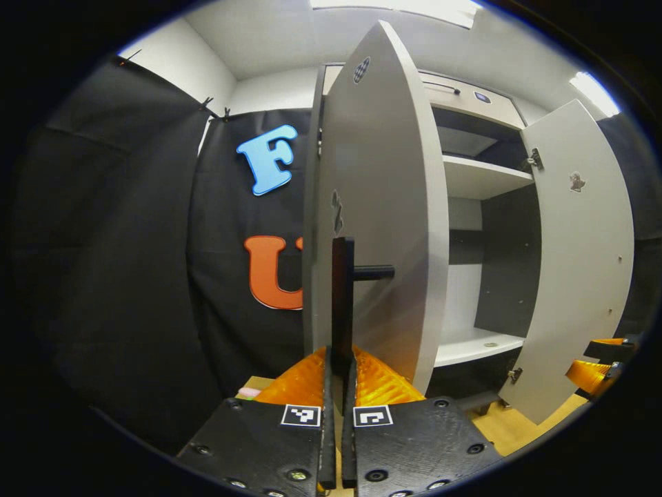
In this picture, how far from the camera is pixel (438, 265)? 10.5 centimeters
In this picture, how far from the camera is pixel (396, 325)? 13.0 centimeters
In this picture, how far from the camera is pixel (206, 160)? 71.0 centimeters
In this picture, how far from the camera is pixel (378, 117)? 15.0 centimeters
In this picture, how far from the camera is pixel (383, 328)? 14.3 centimeters
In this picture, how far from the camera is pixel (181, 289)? 60.8 centimeters
